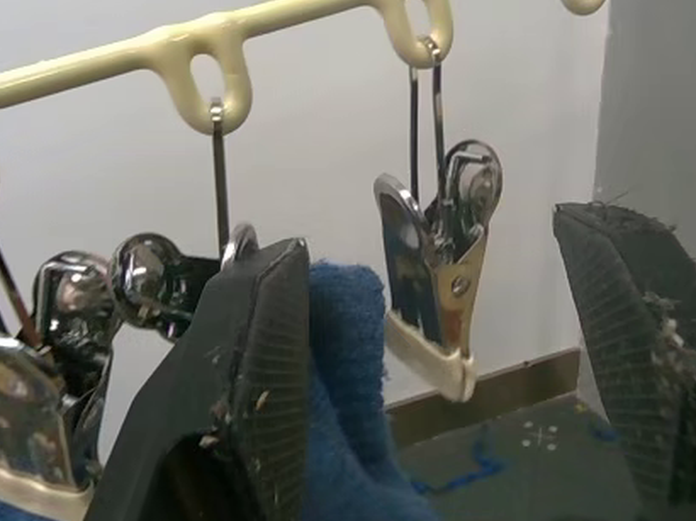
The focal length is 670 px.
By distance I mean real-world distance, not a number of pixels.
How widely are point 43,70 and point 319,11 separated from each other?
0.06 metres

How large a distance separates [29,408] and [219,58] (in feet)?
0.26

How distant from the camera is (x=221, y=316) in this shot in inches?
3.21

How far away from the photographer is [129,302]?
0.12 meters

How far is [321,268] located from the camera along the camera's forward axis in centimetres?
14.1

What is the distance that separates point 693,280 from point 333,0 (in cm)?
9.7

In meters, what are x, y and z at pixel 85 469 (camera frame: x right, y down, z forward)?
(-0.053, 0.042, 0.140)

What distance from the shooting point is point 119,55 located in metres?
0.13

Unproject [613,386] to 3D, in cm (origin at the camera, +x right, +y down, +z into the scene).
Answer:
(3.3, 1.6, 8.3)

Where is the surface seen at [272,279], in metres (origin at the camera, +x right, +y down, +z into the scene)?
(-0.010, 0.002, 0.090)

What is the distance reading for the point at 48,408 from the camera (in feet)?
0.44

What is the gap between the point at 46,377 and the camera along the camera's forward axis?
13.2cm

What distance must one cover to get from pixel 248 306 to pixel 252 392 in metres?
0.01

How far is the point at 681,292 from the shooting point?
2.87 inches

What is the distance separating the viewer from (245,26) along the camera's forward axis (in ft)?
0.44

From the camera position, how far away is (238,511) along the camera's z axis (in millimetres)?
71
